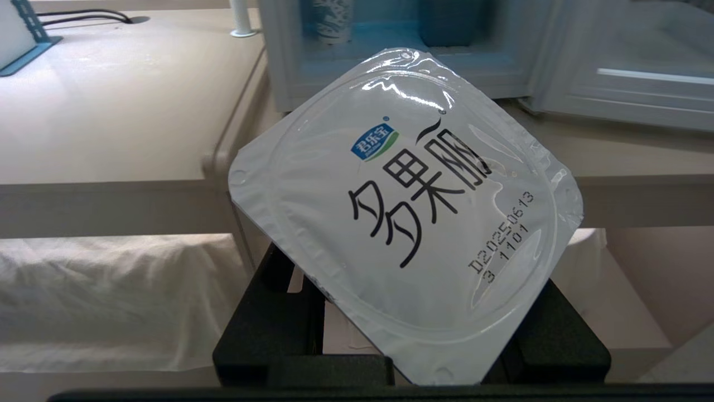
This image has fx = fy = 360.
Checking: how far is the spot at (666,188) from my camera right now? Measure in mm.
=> Roughly 441 millimeters.
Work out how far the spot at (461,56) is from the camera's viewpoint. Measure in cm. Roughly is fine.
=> 53 centimeters, roughly.
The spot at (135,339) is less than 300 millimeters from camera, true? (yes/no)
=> No
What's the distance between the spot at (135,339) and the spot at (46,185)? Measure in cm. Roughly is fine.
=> I'd say 49 centimeters.
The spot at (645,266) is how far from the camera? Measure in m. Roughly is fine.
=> Its depth is about 0.84 meters.
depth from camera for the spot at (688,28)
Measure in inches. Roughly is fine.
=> 17 inches or so.
